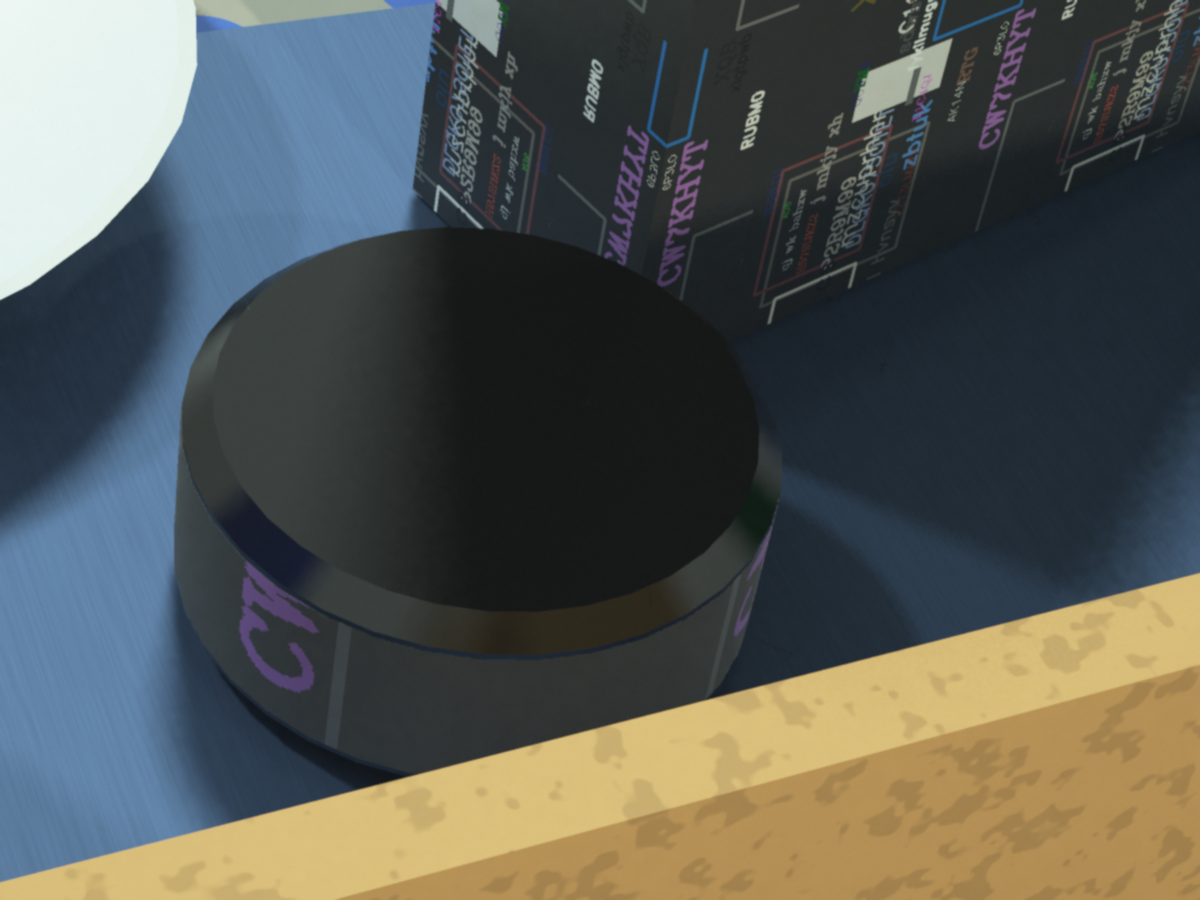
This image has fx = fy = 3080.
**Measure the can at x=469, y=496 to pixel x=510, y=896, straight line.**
8.3 in

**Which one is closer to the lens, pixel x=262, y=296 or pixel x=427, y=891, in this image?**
pixel x=427, y=891

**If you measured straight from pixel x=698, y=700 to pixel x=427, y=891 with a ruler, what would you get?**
9.1 in

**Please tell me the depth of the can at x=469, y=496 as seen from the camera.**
16.5 in

